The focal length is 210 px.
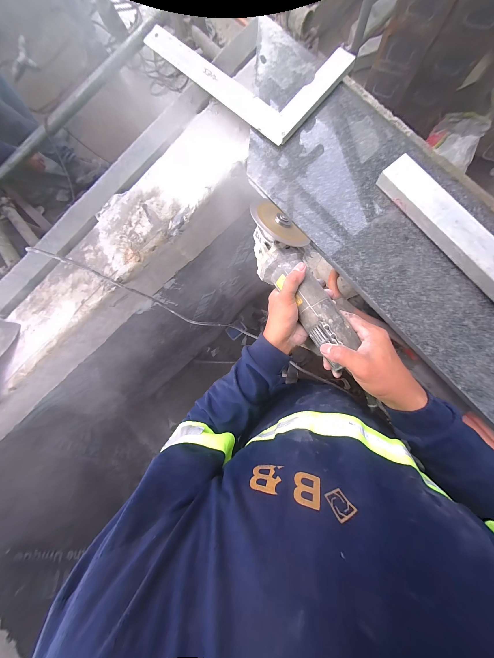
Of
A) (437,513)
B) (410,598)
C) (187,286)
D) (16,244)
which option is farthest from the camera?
(16,244)

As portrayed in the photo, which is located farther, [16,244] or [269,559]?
[16,244]

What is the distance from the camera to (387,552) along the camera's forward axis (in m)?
0.160

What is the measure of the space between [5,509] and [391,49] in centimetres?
243.2

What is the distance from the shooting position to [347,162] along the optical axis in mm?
337

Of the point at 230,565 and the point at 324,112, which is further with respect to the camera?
the point at 324,112

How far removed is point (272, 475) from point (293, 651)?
101 mm

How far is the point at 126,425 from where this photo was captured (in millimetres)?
1242

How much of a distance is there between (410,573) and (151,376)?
1134 mm

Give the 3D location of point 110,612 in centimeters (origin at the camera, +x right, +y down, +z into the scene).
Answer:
(-8.4, 17.4, 13.0)

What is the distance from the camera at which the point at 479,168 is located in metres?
1.323

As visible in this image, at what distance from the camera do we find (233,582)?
14.4 cm

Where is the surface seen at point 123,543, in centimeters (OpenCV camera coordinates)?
(-9.7, 16.9, 16.7)

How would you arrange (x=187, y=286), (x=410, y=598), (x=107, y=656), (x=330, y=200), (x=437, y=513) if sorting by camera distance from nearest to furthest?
(x=107, y=656) → (x=410, y=598) → (x=437, y=513) → (x=330, y=200) → (x=187, y=286)

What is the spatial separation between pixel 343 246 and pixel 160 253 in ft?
1.109

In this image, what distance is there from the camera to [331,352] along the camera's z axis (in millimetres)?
284

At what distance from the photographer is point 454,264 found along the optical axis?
1.002 feet

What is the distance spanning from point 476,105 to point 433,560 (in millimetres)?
2241

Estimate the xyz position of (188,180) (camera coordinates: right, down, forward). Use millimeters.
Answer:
(-110, -279, 400)

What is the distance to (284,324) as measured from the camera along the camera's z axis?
1.030 ft

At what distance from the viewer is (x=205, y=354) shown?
1.425 m

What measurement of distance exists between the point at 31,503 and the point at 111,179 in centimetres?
100.9
